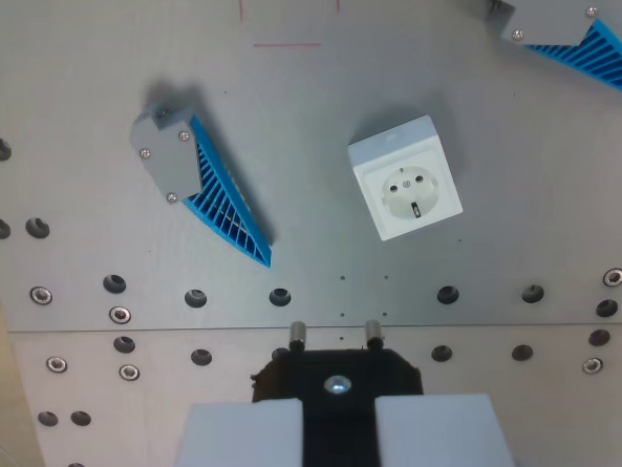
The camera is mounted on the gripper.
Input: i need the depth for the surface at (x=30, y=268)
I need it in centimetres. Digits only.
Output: 51.7
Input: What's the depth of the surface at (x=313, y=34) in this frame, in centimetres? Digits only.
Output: 43.1
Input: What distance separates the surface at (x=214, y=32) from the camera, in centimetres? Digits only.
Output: 43.1
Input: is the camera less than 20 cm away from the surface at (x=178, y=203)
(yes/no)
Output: No.
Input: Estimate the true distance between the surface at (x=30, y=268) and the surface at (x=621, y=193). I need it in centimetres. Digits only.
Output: 46.7
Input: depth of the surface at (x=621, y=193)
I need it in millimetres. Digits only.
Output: 486
